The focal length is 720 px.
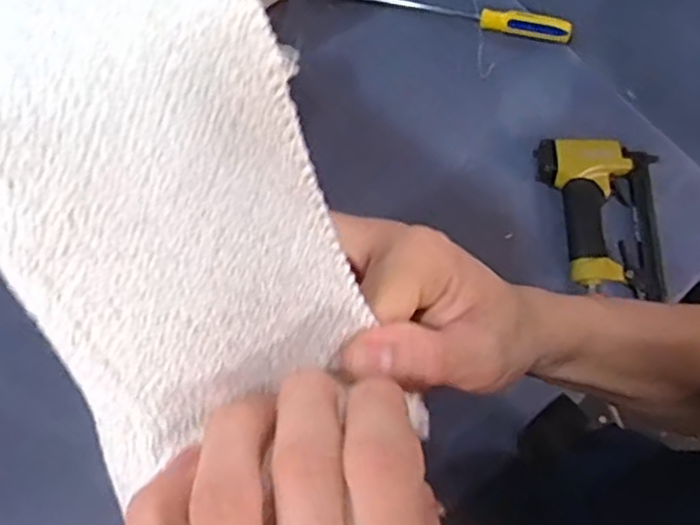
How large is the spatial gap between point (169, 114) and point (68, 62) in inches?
1.05

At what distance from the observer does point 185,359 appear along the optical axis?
220mm

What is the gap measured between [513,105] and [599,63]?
0.414 ft

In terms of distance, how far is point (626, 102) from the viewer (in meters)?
0.887

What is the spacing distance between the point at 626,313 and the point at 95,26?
0.296 m

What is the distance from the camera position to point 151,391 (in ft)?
0.734

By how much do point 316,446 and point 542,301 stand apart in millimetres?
177

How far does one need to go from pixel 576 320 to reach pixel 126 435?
8.63 inches

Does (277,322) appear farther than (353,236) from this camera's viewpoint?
No

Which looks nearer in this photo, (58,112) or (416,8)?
(58,112)

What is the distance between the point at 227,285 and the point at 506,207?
27.35 inches

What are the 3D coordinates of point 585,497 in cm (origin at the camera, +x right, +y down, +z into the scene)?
(17.5, 17.5, 53.0)

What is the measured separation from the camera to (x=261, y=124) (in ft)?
0.674

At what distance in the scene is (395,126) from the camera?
893mm

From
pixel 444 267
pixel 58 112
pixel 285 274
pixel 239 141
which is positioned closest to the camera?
pixel 58 112

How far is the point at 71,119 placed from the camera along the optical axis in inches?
6.96

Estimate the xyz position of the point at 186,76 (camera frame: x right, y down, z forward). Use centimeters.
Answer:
(-4.2, -4.8, 18.7)

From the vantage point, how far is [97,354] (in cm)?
20.9

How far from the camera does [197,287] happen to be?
20.8cm

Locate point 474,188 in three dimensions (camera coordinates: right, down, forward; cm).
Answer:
(15.2, -9.1, 87.5)

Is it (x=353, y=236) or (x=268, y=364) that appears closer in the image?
(x=268, y=364)

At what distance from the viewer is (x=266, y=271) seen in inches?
8.67

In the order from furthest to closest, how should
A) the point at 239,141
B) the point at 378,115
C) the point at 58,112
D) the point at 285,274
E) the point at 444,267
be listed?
1. the point at 378,115
2. the point at 444,267
3. the point at 285,274
4. the point at 239,141
5. the point at 58,112
